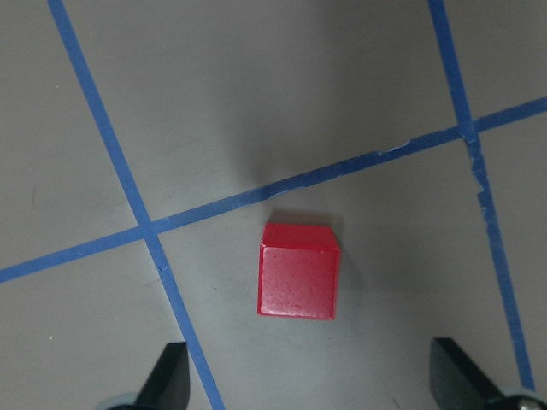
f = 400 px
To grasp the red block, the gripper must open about 0.048m.
